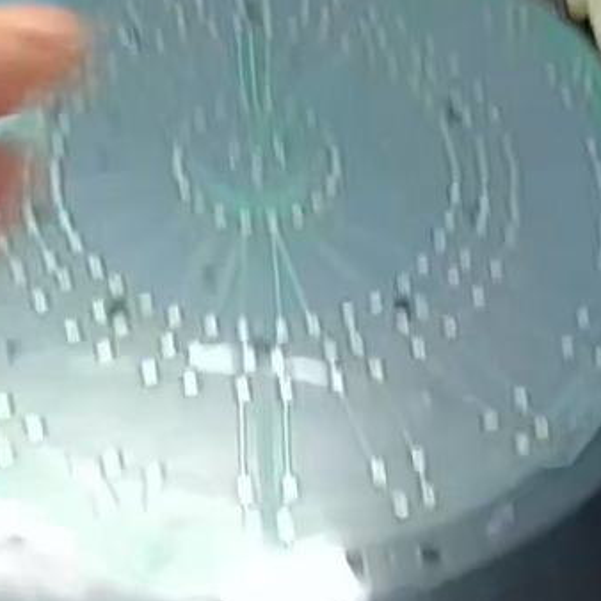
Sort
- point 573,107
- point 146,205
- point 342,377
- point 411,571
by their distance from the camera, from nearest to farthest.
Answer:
point 411,571 < point 342,377 < point 146,205 < point 573,107

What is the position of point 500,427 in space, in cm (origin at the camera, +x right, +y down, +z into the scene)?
(7.3, 4.5, 36.9)

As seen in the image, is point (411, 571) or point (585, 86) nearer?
point (411, 571)

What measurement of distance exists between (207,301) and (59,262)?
6.2 centimetres

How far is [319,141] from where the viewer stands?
0.441 m

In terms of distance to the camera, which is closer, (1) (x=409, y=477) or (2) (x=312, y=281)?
(1) (x=409, y=477)

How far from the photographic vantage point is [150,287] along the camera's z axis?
15.47 inches

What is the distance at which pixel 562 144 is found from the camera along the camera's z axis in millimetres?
448

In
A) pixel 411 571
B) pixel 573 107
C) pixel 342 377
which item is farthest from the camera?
pixel 573 107

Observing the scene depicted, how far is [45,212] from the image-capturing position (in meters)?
0.410

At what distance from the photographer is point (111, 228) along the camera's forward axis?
0.408m

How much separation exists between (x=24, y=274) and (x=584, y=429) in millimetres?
221

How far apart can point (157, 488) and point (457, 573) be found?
105 millimetres

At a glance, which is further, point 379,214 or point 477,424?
point 379,214

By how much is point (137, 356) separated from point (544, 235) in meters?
0.176

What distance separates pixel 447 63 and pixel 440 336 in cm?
15.3

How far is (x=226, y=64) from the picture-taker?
463 mm

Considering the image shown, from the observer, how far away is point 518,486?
1.176 ft

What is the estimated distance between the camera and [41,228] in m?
0.406

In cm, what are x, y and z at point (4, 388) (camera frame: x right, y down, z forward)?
(-10.8, 3.1, 36.5)

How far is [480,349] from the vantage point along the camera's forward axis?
387mm

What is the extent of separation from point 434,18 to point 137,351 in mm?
231

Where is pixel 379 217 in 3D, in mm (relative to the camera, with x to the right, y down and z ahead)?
(33, -35, 419)
